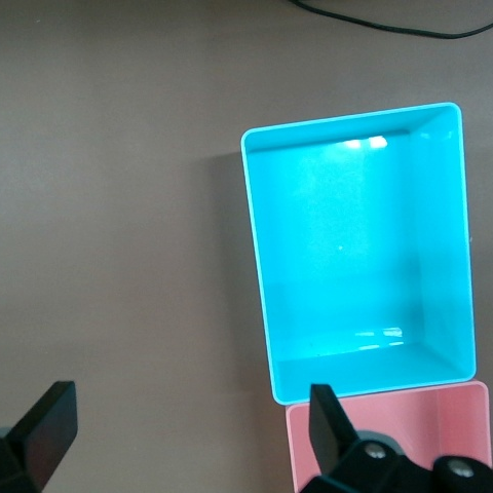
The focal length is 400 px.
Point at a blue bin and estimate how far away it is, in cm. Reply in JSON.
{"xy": [358, 202], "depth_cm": 53.7}
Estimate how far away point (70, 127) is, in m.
0.527
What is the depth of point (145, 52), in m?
0.517
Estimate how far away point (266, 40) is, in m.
0.516
